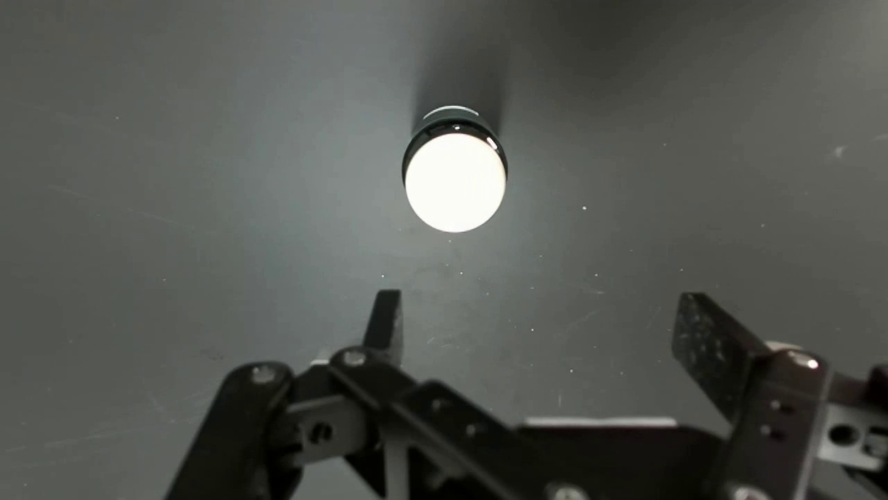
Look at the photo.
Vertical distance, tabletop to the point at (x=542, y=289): 0 mm
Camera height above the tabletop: 388 mm
